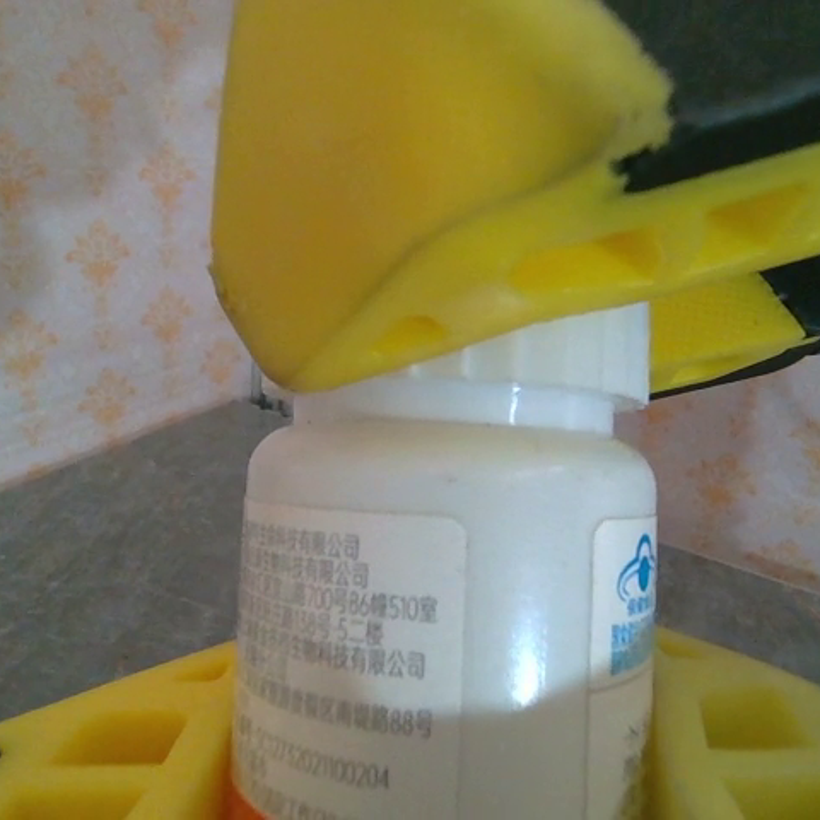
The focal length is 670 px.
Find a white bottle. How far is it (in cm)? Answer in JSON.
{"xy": [448, 627], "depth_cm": 5.6}
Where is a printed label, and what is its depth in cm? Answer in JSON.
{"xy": [352, 597], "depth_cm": 5.7}
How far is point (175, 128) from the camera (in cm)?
56.9
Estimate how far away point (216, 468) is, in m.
0.570
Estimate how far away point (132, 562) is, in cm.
43.4
